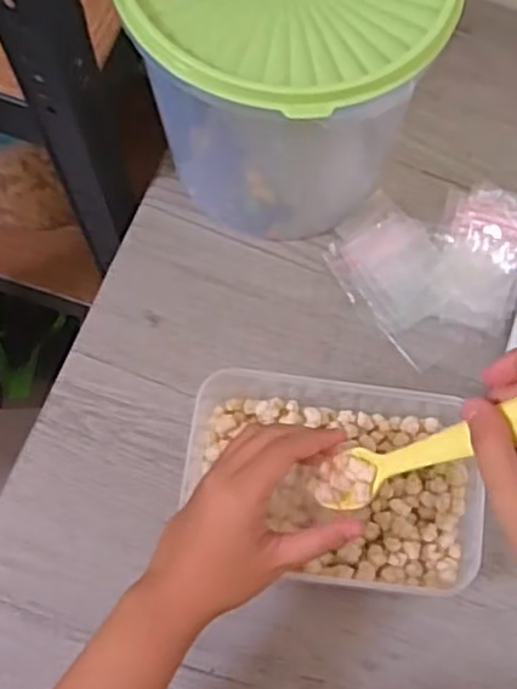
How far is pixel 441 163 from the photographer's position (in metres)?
0.631

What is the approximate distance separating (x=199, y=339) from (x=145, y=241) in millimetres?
96

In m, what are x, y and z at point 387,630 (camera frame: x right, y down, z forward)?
(0.089, 0.197, 0.493)

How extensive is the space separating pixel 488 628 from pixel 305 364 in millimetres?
232

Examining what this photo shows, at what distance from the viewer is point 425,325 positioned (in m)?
0.579

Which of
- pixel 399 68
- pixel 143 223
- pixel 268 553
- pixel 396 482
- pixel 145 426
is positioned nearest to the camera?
pixel 268 553

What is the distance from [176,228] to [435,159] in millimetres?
220

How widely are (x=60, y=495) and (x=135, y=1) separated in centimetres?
31.7

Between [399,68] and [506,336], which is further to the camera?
[506,336]

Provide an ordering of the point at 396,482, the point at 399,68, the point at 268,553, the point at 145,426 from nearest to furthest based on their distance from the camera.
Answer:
the point at 268,553, the point at 399,68, the point at 396,482, the point at 145,426

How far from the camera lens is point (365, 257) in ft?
1.960

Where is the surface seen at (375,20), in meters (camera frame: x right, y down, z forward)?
(0.069, -0.187, 0.456)

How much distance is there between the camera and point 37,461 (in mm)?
541

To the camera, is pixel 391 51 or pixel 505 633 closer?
pixel 391 51

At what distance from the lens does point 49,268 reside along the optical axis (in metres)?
0.924

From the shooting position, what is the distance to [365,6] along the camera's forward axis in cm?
46.1

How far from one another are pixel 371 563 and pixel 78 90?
1.217 feet

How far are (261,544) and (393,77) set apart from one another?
27.2cm

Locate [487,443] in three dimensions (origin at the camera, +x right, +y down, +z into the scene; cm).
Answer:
(9.8, 4.2, 31.2)

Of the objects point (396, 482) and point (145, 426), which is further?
point (145, 426)

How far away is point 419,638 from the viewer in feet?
1.619

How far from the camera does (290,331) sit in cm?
57.3

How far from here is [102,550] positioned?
0.517 meters
